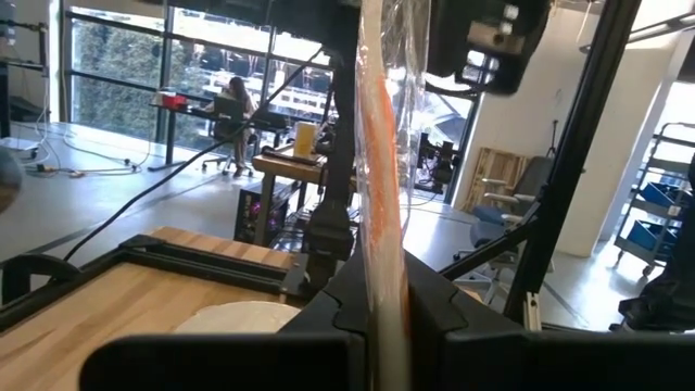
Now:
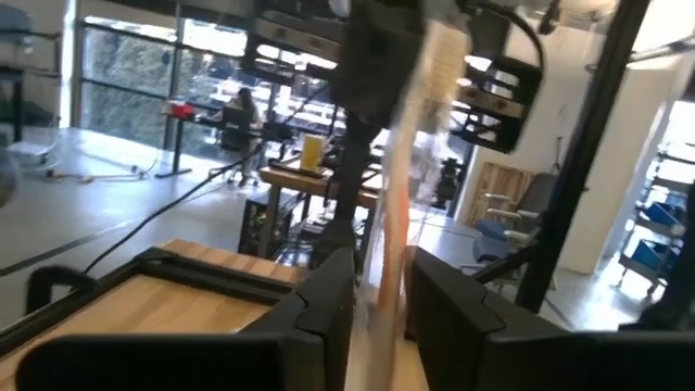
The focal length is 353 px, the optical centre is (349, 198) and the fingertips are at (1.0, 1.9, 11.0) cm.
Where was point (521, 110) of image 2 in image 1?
[522, 44]
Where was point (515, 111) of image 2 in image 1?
[515, 46]
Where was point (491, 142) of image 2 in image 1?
[489, 86]
